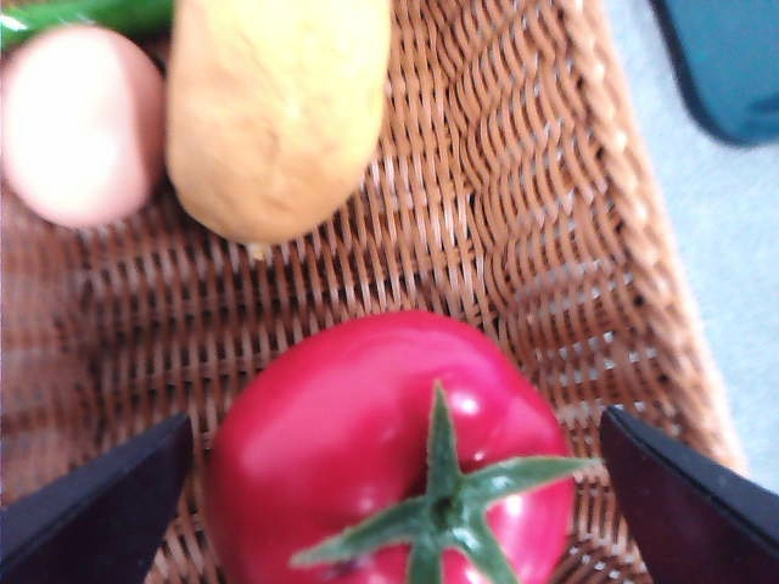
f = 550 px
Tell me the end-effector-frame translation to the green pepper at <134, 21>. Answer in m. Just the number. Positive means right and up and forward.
[-0.084, +0.090, +0.088]
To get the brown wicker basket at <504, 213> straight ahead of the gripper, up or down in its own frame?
up
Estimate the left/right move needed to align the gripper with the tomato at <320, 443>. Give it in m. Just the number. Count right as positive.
-0.017
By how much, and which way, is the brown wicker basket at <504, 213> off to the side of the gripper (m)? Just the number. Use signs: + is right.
+0.035
